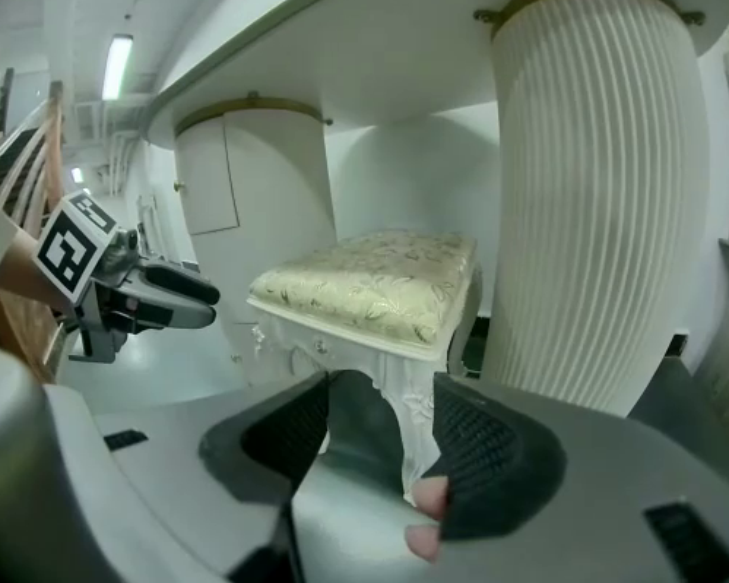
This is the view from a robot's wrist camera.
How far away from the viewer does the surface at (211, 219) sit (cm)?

38.6cm

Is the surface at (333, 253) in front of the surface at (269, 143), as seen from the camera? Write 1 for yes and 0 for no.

1

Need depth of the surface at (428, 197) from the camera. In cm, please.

61.2cm

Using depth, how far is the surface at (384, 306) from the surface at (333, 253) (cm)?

16.1cm

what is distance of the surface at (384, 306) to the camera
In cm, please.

17.6cm

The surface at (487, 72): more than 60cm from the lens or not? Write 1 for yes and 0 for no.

0

